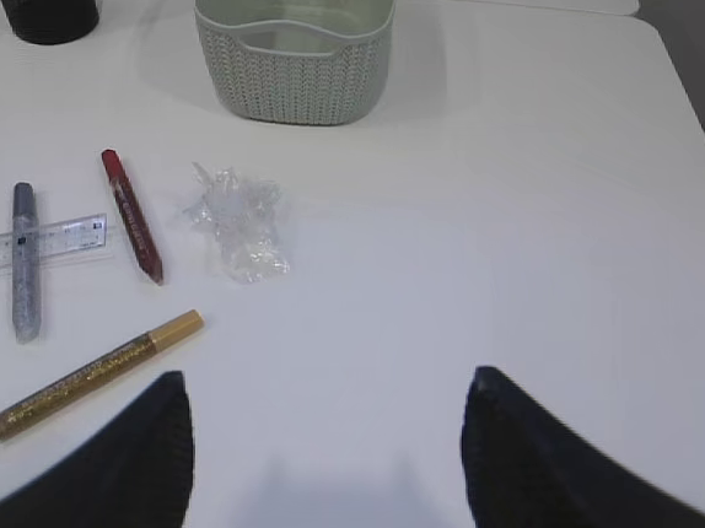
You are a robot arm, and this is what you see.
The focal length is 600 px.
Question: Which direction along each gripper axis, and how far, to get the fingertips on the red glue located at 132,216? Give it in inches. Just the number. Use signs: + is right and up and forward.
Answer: -5.1, -2.9, 11.7

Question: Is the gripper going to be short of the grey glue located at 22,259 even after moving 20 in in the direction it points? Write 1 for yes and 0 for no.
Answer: 0

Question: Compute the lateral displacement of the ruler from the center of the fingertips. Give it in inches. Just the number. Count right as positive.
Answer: -6.4

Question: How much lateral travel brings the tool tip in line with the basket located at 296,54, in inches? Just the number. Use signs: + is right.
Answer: -0.6

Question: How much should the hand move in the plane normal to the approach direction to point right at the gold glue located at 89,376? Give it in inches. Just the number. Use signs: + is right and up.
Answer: -5.2, -5.2

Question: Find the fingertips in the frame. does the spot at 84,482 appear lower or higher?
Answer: lower

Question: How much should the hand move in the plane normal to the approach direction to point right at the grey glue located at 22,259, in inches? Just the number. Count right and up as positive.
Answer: -7.5, -3.5

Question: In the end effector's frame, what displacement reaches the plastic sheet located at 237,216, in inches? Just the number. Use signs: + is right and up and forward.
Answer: -2.3, -3.2, 12.5

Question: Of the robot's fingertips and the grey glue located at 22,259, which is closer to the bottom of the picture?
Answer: the robot's fingertips

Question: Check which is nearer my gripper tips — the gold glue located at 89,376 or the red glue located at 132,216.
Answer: gold glue

